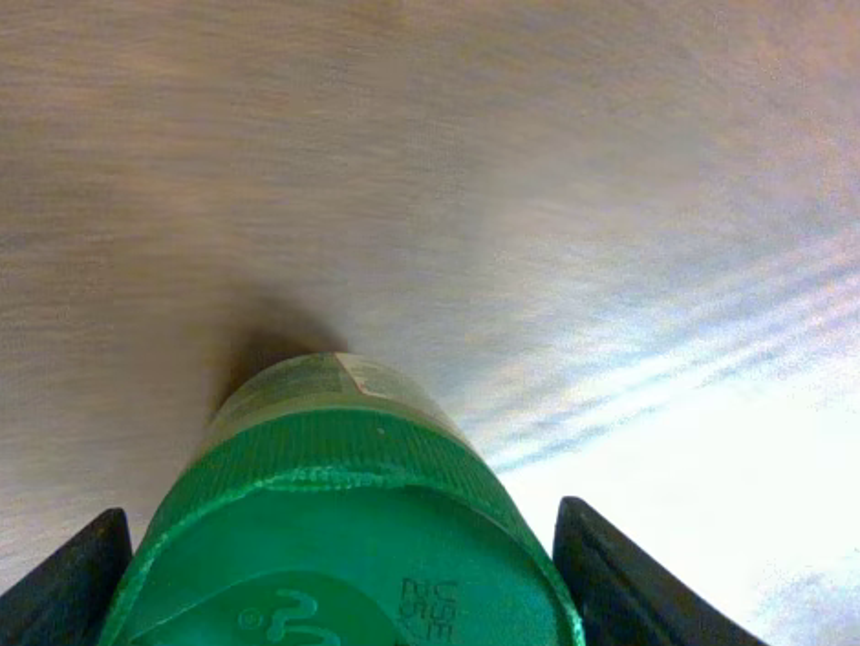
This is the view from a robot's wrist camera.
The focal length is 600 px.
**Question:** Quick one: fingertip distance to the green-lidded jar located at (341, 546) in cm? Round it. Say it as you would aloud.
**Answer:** Two centimetres

